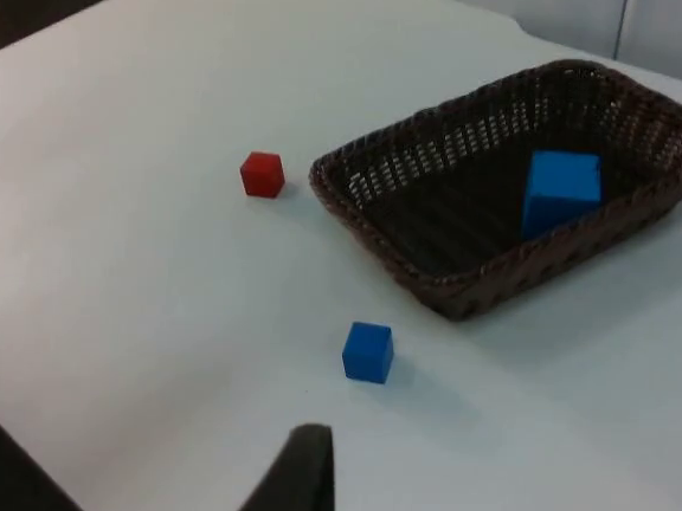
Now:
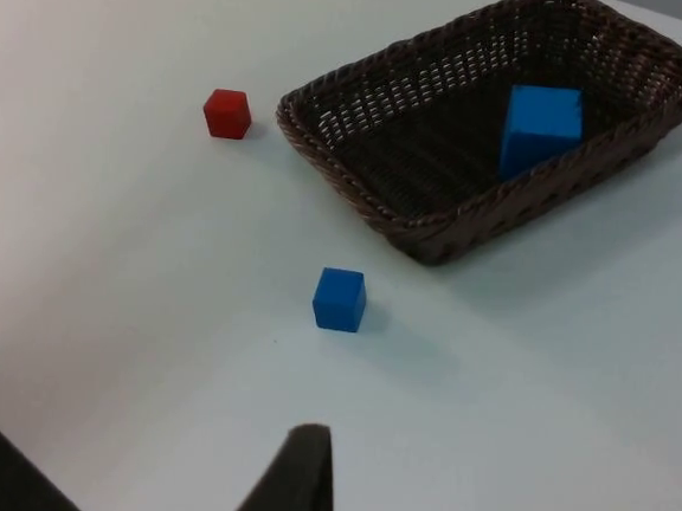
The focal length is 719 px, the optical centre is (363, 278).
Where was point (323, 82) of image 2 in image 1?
[353, 147]
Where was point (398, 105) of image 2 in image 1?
[424, 168]
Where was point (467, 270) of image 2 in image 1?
[491, 326]
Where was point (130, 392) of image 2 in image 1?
[168, 440]
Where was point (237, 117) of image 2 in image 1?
[271, 178]
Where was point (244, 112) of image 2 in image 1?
[278, 174]
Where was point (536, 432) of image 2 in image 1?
[560, 486]
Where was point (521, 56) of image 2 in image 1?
[542, 121]
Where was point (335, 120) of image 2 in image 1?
[364, 181]
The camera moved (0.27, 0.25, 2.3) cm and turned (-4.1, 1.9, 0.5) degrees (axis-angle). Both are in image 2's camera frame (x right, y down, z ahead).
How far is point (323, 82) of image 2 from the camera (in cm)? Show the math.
In image 1: (353, 147)
Lens distortion: small
With the camera's turn undone = (353, 147) rotated by (4.1, -1.9, -0.5) degrees = (327, 93)
Disparity in y = 93 − 82 = 11 px
Pixels from centre = 93 − 278 = -185 px
Depth = (focal length × move down − pixels from centre × move ahead) / disparity = (719 × 0.25 − (-185) × 2.3) / 11 = (179.75 − (-425.5)) / 11 = 605.25 / 11 = 55.0 cm
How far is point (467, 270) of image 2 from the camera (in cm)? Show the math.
In image 1: (491, 326)
Lens distortion: small
With the camera's turn undone = (491, 326) rotated by (4.1, -1.9, -0.5) degrees = (466, 273)
Disparity in y = 273 − 270 = 3 px, too small to triangulate
Depth ≈ 51.4 cm
